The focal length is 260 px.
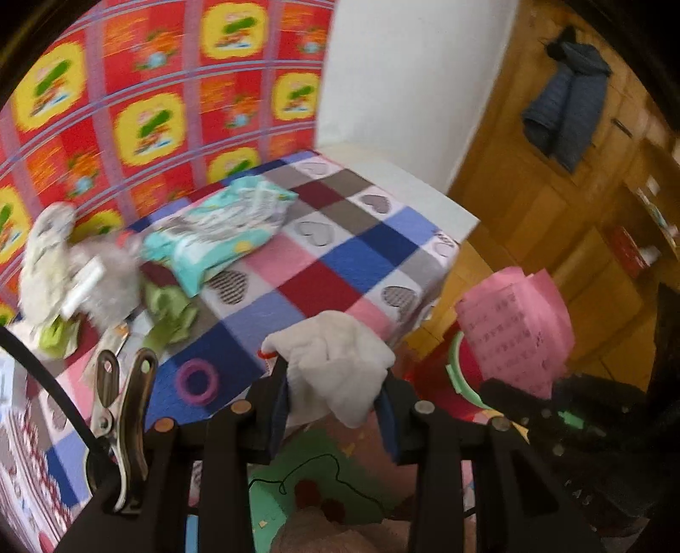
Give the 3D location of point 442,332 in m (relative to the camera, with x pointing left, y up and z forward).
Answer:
(-0.574, -0.210, 1.218)

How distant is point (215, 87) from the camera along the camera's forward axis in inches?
11.65

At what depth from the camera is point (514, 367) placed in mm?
118

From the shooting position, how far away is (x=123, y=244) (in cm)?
25.7

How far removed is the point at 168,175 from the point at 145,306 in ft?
0.781

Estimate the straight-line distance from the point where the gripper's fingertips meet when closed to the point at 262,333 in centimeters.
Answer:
15.9

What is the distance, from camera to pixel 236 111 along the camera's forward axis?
359mm

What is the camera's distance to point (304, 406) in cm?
10.2

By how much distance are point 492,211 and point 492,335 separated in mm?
1723

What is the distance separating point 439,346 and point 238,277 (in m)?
0.711

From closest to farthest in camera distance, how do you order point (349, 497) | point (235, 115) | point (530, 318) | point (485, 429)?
point (485, 429)
point (530, 318)
point (235, 115)
point (349, 497)

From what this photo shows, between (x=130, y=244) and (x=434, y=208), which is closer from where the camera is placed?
(x=130, y=244)

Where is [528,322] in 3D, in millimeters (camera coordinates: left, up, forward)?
(-107, -17, 109)

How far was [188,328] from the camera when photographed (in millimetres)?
260

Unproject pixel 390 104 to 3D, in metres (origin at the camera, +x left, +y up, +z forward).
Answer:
(-0.189, 0.569, 0.632)

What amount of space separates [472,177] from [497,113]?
1.682 ft

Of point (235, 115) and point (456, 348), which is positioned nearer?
point (235, 115)

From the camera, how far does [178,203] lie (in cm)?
38.3

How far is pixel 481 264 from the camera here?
1.581 m

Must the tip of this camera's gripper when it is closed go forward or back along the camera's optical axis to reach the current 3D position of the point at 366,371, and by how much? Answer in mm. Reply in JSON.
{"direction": "back", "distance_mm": 40}

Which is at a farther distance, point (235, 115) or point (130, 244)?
point (235, 115)

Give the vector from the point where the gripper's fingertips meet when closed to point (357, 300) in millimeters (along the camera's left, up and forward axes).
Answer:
(-35, 23, 184)

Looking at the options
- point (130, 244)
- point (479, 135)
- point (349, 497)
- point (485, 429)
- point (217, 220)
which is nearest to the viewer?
point (485, 429)

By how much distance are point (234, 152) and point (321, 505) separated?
1.075 metres

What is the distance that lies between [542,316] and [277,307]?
0.257m

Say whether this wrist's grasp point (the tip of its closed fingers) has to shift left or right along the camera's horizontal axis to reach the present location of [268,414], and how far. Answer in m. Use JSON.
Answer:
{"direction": "left", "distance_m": 0.019}

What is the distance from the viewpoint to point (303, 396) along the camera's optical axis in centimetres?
9.9
